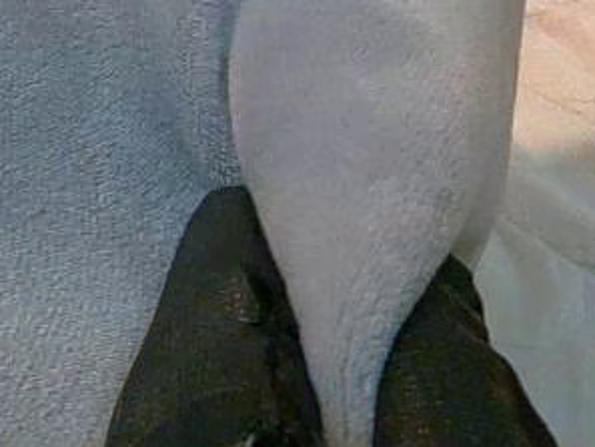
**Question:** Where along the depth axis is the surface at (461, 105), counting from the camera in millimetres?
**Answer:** 80 mm

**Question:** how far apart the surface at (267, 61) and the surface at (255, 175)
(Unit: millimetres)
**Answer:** 14 mm

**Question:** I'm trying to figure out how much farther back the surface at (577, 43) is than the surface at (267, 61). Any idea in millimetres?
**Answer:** 355 mm

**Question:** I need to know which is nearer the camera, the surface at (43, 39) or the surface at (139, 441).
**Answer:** The surface at (139, 441)

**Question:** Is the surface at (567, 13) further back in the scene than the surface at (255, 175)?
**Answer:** Yes

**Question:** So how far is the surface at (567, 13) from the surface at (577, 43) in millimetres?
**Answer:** 37 mm

